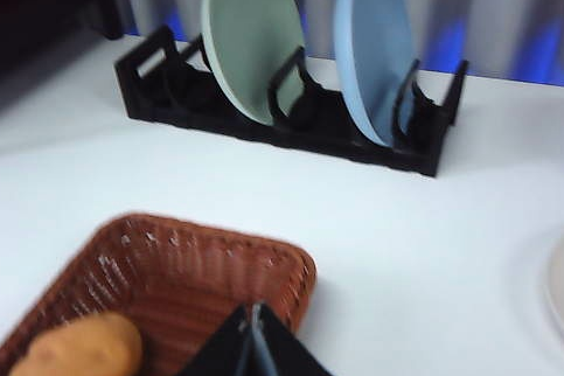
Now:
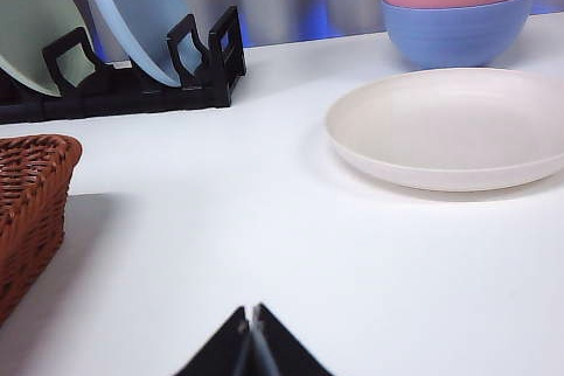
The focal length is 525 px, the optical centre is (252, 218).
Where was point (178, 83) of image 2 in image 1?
[389, 144]
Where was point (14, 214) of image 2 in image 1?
hidden
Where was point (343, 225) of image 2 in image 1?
out of view
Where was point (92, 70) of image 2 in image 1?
[302, 90]
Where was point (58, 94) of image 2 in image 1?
[271, 123]
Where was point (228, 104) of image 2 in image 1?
[435, 171]
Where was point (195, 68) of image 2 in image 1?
[407, 121]
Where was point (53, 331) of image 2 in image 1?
out of view
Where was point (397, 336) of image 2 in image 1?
out of view
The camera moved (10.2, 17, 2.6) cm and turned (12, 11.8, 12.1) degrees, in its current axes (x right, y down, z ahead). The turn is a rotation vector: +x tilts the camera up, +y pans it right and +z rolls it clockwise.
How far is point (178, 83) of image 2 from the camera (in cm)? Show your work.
Same point in image 1: (389, 144)
Lens distortion: small
With the camera's turn undone = (389, 144) rotated by (-12, -11.8, -12.1) degrees = (271, 240)
Parallax in y = 240 - 83 = 157 px
Pixels from centre = 240 - 218 = 22 px
Depth = (focal length * move down - pixels from centre * move ahead) / parallax = (525 * 17 - 22 * 2.6) / 157 = (8925 - 57.2) / 157 = 8867.8 / 157 = 56.5 cm
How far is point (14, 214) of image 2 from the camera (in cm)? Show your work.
Same point in image 1: hidden, so can't triangulate
Depth by eye ≈ 29.1 cm
